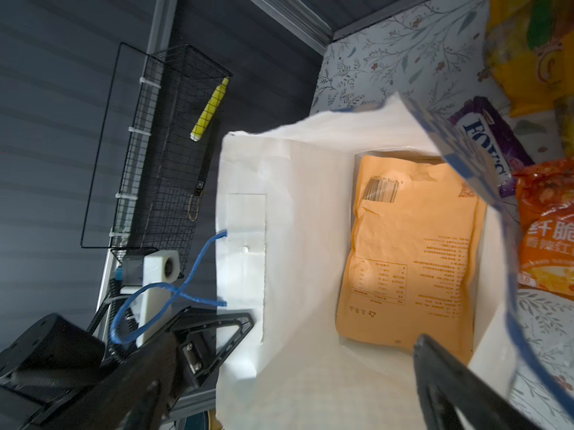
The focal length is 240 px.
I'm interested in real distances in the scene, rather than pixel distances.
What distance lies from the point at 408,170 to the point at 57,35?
586 mm

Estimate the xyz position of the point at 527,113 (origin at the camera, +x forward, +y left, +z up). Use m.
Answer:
(0.280, -0.291, 0.115)

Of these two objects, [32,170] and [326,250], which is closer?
[326,250]

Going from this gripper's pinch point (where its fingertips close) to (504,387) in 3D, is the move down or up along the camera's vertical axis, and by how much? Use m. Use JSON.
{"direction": "down", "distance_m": 0.061}

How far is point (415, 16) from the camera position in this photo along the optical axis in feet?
1.408

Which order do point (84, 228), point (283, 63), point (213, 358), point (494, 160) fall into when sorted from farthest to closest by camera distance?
point (283, 63) → point (84, 228) → point (494, 160) → point (213, 358)

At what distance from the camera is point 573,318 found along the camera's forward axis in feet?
0.791

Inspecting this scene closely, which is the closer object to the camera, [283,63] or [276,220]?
[276,220]

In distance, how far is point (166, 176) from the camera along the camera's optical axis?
0.530 metres

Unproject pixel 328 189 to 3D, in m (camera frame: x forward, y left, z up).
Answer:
(0.300, -0.052, 0.031)

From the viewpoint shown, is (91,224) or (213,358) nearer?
(213,358)

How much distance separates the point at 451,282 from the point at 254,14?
0.650 metres

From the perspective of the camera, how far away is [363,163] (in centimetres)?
30.6

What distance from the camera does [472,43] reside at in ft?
1.143

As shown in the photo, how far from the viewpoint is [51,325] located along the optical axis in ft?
0.796

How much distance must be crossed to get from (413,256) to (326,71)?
52.5 centimetres

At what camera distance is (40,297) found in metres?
0.480

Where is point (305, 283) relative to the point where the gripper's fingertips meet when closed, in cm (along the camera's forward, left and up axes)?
(19.9, -2.0, -3.0)

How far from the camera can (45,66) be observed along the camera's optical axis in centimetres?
40.8

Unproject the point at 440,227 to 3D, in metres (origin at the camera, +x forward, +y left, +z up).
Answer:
(0.266, -0.172, -0.013)

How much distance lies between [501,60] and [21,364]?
1.873ft

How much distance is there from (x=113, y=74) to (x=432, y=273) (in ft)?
1.972

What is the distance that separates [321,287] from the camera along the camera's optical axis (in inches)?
12.45

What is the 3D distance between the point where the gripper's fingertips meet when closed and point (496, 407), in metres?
0.062

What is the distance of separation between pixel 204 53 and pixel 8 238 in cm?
48.5

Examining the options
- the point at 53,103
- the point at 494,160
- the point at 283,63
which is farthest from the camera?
the point at 283,63

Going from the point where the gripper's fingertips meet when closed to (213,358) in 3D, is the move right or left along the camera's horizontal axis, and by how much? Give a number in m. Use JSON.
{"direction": "left", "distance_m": 0.077}
